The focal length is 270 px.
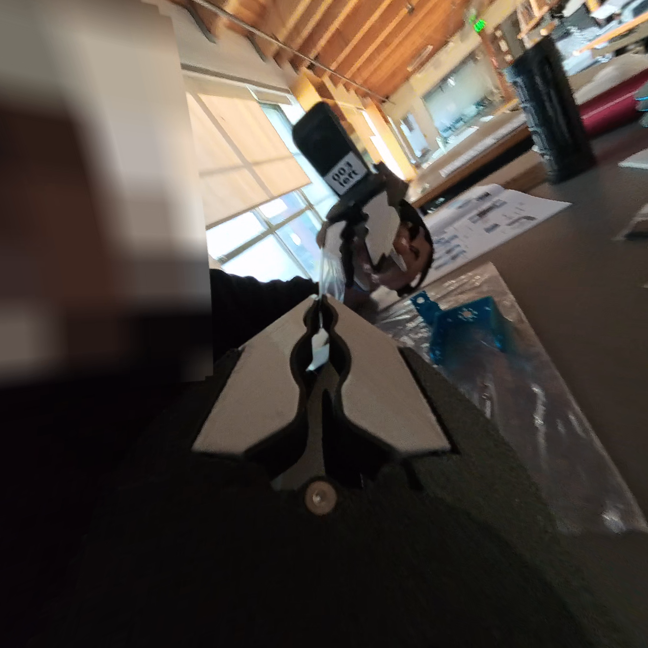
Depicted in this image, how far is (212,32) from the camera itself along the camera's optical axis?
3035mm

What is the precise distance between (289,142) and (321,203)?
0.994 metres

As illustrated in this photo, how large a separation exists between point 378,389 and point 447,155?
2.193 meters

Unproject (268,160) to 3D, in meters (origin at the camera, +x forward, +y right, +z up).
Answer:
(3.359, -0.686, 2.016)

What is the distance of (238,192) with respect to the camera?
2.695 metres

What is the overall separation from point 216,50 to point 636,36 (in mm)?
3786

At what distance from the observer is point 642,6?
1.717 metres

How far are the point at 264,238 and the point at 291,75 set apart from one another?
12.039 feet

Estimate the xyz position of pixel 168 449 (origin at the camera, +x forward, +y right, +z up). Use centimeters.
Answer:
(6.4, -3.7, -3.0)

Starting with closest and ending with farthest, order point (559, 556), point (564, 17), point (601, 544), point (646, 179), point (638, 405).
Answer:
point (559, 556)
point (601, 544)
point (638, 405)
point (646, 179)
point (564, 17)

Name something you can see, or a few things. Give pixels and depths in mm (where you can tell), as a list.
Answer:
- clear plastic sheet (525, 403)
- blue metal bracket (459, 326): 293 mm
- printed paper sheet (491, 217): 476 mm

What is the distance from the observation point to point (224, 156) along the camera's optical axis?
8.938ft

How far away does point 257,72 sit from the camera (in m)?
3.730

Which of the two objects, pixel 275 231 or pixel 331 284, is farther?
pixel 275 231

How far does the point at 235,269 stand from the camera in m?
2.484

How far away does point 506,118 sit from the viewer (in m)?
1.368

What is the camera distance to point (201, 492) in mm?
56
